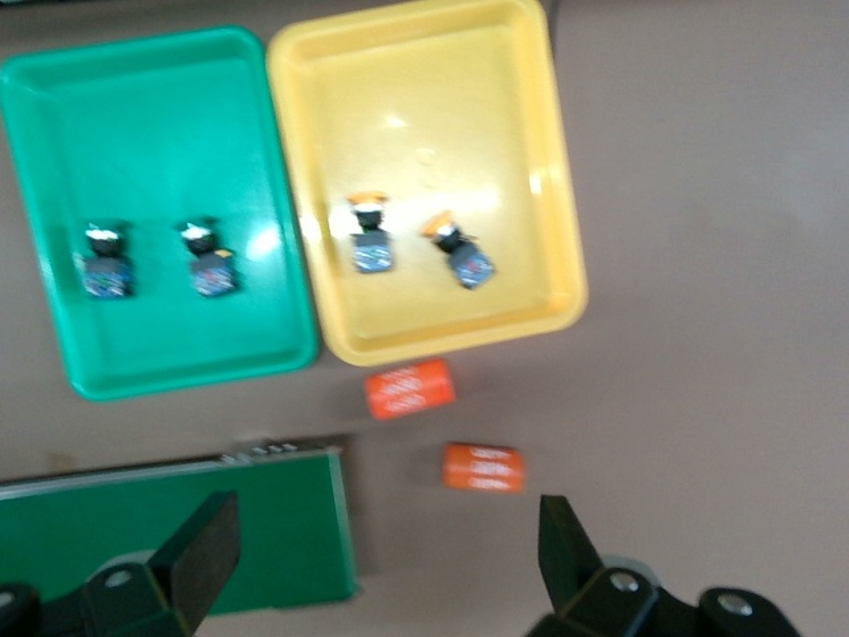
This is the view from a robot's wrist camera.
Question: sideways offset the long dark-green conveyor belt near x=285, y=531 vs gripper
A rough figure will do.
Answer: Left: 0.12 metres.

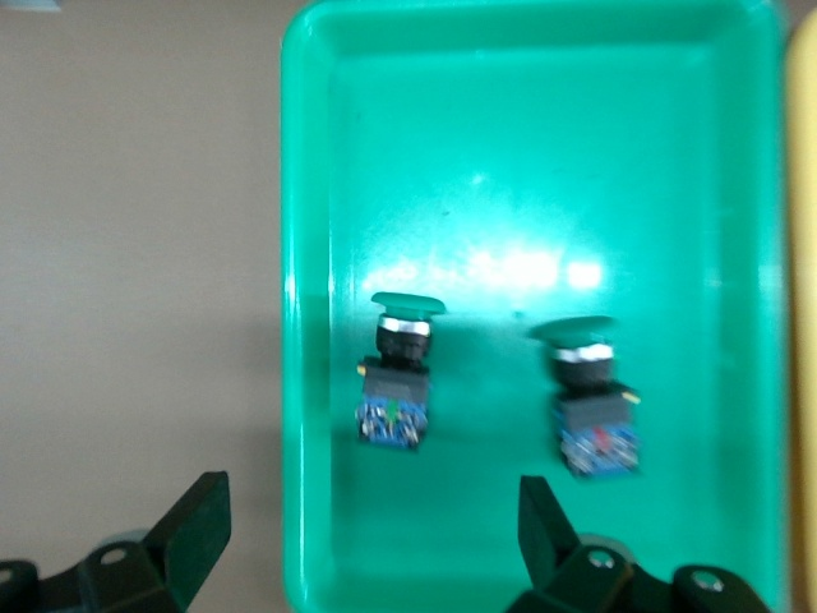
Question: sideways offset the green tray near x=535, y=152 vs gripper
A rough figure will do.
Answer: Right: 0.08 metres.

